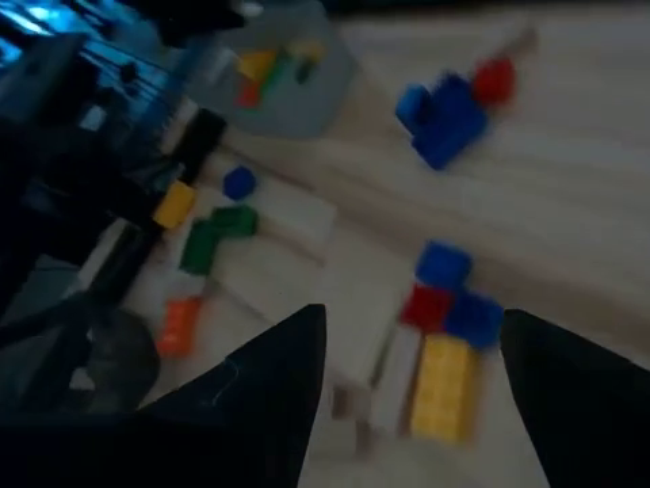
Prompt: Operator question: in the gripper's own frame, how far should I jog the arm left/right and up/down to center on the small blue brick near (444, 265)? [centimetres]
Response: Move the gripper 4.0 cm right and 7.5 cm down.

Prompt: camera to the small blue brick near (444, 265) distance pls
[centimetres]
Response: It's roughly 33.3 cm from the lens.

